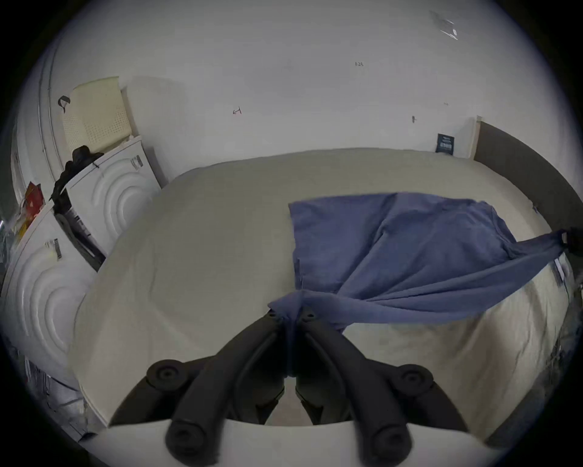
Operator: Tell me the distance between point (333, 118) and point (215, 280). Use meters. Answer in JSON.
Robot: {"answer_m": 0.890}
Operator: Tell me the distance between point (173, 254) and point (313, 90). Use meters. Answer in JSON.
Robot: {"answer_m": 0.898}
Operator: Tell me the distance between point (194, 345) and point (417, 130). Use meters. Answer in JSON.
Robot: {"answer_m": 1.300}
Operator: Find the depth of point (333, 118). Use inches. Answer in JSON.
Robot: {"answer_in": 29.2}
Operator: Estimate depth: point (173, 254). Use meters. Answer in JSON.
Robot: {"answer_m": 0.353}
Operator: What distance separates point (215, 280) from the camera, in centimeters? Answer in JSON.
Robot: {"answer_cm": 28.7}
